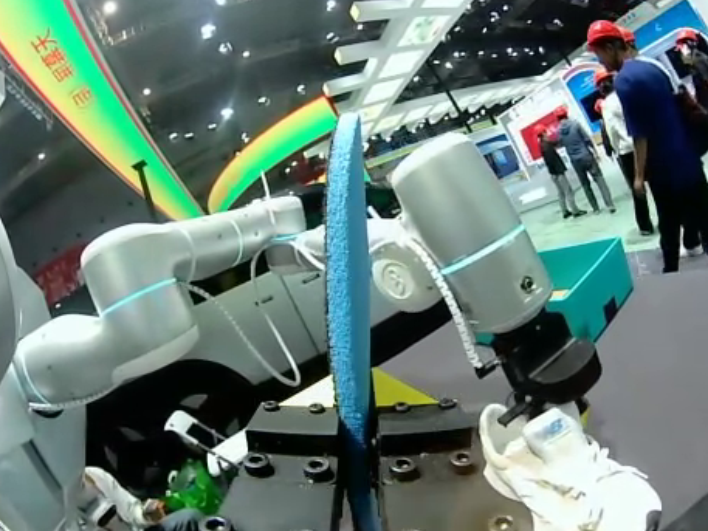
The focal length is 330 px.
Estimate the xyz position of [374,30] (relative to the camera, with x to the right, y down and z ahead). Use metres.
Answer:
(0.416, -4.881, 5.554)

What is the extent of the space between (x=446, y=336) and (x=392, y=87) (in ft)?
24.940

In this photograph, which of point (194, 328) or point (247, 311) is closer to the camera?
point (194, 328)

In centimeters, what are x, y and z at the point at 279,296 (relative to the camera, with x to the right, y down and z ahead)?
(-60.1, 25.2, 260.7)

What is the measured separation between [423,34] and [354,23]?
69.71 inches

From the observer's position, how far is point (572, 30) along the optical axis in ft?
17.466

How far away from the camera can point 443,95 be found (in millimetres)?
7309

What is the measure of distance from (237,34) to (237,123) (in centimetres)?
214.3

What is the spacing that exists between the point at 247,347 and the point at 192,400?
701 millimetres

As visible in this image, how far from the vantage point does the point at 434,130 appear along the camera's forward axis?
24.147ft

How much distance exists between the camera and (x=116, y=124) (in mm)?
4339

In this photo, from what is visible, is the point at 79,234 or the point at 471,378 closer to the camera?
the point at 471,378

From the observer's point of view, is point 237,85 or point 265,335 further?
point 237,85

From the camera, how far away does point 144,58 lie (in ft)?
12.193

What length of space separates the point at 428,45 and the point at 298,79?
315.0cm

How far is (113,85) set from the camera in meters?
3.716

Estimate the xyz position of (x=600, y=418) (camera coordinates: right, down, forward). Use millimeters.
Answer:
(370, 236, 352)

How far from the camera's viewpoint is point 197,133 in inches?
232.17

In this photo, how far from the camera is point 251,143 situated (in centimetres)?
639.7

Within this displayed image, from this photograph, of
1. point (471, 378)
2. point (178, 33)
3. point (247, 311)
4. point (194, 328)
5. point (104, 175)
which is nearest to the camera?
point (194, 328)

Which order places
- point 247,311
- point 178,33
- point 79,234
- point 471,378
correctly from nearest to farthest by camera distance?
point 471,378
point 247,311
point 178,33
point 79,234

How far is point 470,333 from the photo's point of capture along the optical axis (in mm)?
299

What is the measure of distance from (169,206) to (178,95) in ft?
7.920
